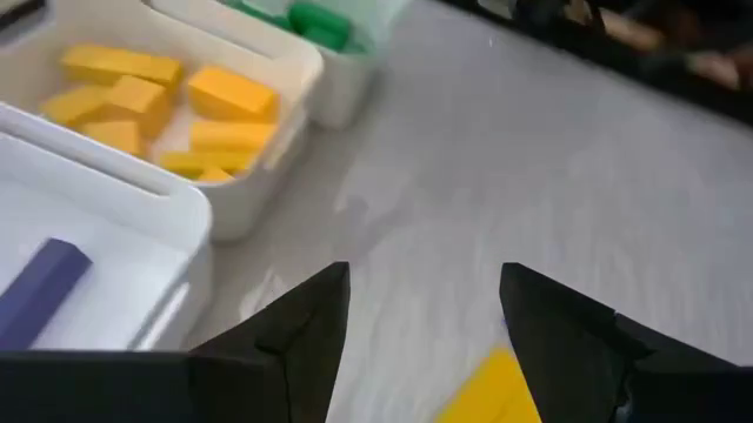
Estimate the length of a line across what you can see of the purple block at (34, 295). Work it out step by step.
Physical size: about 2.6 cm
Endpoints: (14, 280), (56, 311)
Size in pixels = sqrt((56 - 14)^2 + (311 - 280)^2) = 52 px
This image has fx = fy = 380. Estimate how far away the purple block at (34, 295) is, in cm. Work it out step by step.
Depth = focal length * physical size / size in pixels = 380 * 2.6 / 52 = 19.0 cm
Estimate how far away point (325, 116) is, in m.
0.32
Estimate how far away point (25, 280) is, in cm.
19.6
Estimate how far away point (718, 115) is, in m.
0.50
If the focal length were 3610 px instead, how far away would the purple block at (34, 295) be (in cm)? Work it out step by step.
Depth = focal length * physical size / size in pixels = 3610 * 2.6 / 52 = 180.5 cm
